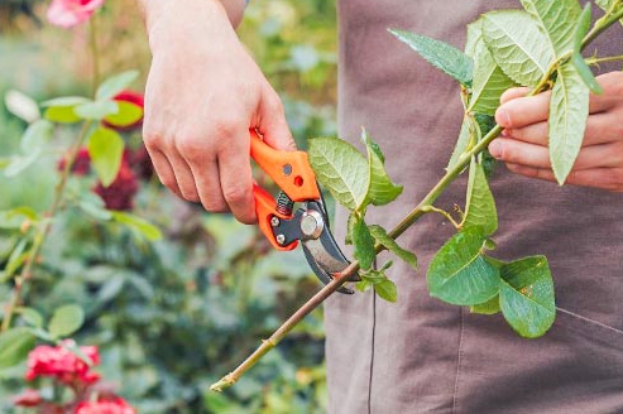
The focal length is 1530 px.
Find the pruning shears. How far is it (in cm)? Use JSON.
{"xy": [292, 216], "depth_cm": 109.6}
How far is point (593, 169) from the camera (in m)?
0.96
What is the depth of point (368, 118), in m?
1.20
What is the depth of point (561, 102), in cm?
88.6
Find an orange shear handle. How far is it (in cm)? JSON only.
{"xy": [284, 179], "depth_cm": 107.4}
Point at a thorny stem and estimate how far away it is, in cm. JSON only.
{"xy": [453, 173], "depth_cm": 97.1}
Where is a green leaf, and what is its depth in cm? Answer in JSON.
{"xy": [566, 120], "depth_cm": 88.0}
